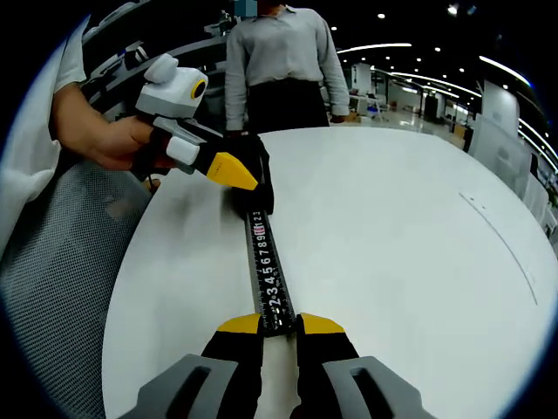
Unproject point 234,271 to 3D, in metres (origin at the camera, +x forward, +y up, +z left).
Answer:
(0.165, -0.047, 0.043)

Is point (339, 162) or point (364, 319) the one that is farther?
point (339, 162)

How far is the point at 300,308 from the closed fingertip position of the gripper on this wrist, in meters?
0.013

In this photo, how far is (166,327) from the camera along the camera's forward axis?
117 millimetres

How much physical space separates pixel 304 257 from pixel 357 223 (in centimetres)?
7.5

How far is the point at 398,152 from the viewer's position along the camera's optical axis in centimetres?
34.8

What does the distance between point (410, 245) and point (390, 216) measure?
0.048 m

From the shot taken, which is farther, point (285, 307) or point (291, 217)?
point (291, 217)

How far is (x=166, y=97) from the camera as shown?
0.121 m

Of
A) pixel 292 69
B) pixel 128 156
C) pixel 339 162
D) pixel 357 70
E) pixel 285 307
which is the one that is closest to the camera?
pixel 285 307

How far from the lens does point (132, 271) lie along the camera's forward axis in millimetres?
166

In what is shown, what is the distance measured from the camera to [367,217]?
19.7cm

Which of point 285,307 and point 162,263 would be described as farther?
point 162,263

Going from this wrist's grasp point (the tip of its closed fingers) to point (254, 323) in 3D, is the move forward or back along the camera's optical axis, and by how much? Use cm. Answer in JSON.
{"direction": "back", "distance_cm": 3.9}

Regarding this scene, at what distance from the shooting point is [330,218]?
0.205 meters

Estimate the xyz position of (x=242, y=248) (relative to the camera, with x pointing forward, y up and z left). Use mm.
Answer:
(187, -29, 40)

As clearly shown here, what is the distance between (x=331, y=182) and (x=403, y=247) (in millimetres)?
146

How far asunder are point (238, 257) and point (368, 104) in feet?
16.203

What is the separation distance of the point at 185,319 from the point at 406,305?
0.602 feet

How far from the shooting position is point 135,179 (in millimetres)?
287

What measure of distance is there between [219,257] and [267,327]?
0.330 ft

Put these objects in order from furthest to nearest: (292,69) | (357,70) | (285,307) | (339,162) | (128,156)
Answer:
1. (357,70)
2. (292,69)
3. (339,162)
4. (128,156)
5. (285,307)

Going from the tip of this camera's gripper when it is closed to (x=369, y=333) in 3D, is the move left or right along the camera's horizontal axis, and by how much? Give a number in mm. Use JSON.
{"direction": "right", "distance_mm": 59}

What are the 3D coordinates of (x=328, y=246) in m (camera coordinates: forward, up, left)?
(0.174, -0.025, -0.045)

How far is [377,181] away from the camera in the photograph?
25.8cm

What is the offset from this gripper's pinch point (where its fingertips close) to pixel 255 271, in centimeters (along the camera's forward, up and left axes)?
(1.8, 2.2, 2.4)

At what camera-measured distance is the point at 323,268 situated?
0.155m
